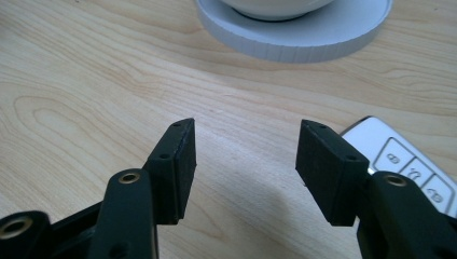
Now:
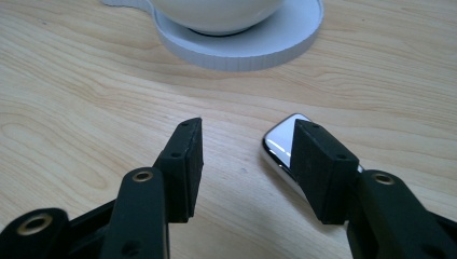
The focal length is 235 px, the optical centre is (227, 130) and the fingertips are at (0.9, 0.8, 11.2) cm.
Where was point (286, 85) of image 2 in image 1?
[348, 82]
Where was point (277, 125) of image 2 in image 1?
[351, 128]
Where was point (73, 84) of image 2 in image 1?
[109, 69]
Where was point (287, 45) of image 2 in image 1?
[351, 36]
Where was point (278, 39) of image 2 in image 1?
[339, 28]
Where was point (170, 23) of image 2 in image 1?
[215, 2]
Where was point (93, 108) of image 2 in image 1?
[130, 96]
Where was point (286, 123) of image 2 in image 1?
[360, 126]
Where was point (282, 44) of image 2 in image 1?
[345, 35]
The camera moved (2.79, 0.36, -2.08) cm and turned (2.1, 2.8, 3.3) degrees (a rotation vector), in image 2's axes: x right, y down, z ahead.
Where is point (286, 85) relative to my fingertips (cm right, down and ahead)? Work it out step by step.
In image 1: (348, 82)
Lens distortion: small
Corrected for the turn = (348, 82) rotated by (-2.1, -2.8, -3.3) degrees = (330, 86)
Shift in x = 330 − 286 = 44 px
Pixels from centre = 330 − 227 = 103 px
Depth = (focal length × move right − pixels from centre × move ahead) / shift = (235 × 2.79 − 103 × (-2.08)) / 44 = (655.65 − (-214.24)) / 44 = 869.89 / 44 = 19.8 cm
Right of the camera = (x − centre x) × depth / focal length = (286 − 227) × 19.8 / 235 = 5.0 cm
Down from the camera = (y − centre y) × depth / focal length = (85 − 130) × 19.8 / 235 = -3.8 cm
Offset = (right, down, depth) − fingertips = (5.0, -3.8, 19.8) − (0.9, 0.8, 11.2) = (4.1, -4.6, 8.6) cm
Would closing now pinch that exact spot? no
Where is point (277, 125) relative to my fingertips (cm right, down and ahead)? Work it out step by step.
In image 1: (351, 128)
Lens distortion: small
Corrected for the turn = (351, 128) rotated by (-2.1, -2.8, -3.3) degrees = (337, 130)
Shift in x = 337 − 277 = 60 px
Pixels from centre = 337 − 227 = 110 px
Depth = (focal length × move right − pixels from centre × move ahead) / shift = (235 × 2.79 − 110 × (-2.08)) / 60 = (655.65 − (-228.8)) / 60 = 884.45 / 60 = 14.7 cm
Right of the camera = (x − centre x) × depth / focal length = (277 − 227) × 14.7 / 235 = 3.1 cm
Down from the camera = (y − centre y) × depth / focal length = (125 − 130) × 14.7 / 235 = -0.3 cm
Offset = (right, down, depth) − fingertips = (3.1, -0.3, 14.7) − (0.9, 0.8, 11.2) = (2.2, -1.1, 3.5) cm
Would closing now pinch that exact spot? no
